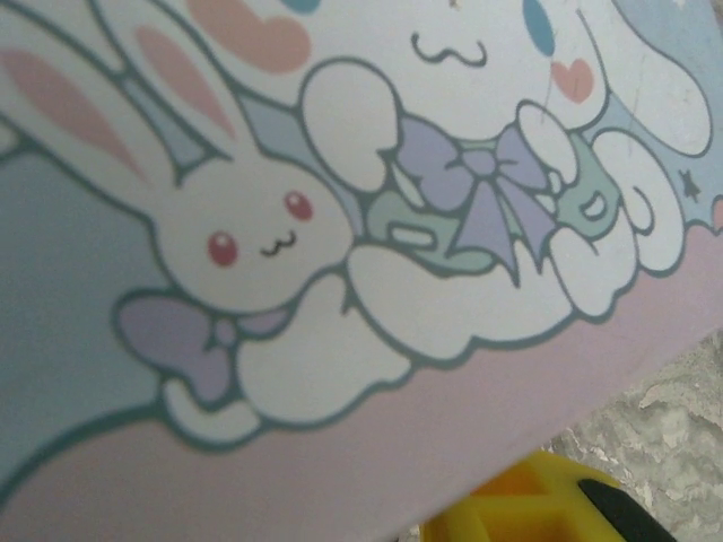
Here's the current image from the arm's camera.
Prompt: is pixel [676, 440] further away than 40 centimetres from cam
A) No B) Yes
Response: A) No

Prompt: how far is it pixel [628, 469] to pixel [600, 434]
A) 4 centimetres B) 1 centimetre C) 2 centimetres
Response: C) 2 centimetres

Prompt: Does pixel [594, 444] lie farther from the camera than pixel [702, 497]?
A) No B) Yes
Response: A) No

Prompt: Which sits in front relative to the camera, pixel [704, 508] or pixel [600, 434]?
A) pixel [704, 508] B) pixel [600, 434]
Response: B) pixel [600, 434]

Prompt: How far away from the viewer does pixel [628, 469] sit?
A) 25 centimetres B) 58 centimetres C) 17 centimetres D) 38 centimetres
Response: C) 17 centimetres

